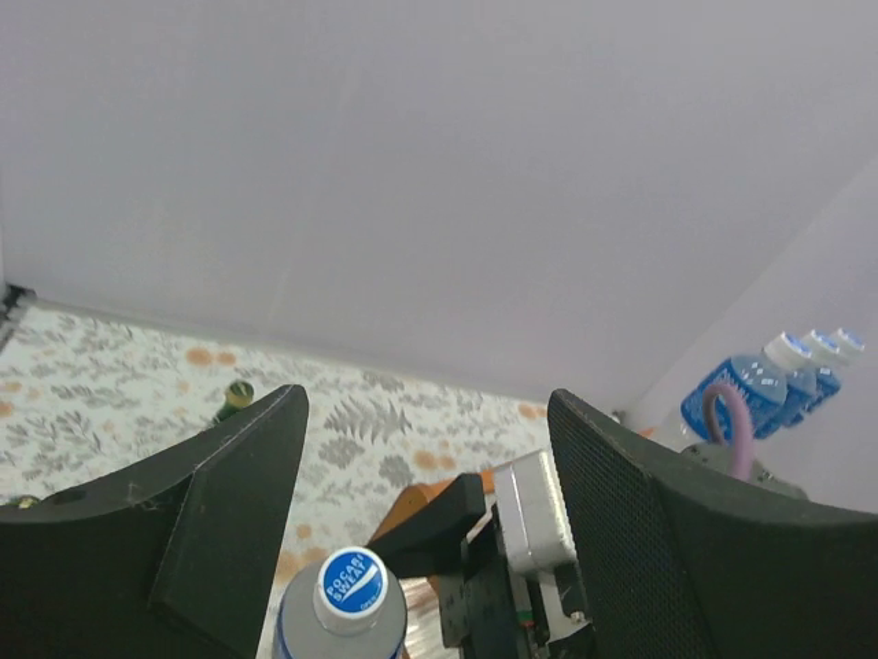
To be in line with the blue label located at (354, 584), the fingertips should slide 2.9 cm left.
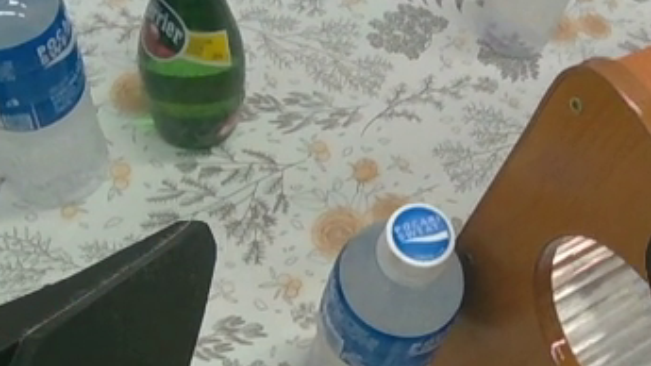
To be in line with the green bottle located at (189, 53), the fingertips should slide 14.4 cm left.
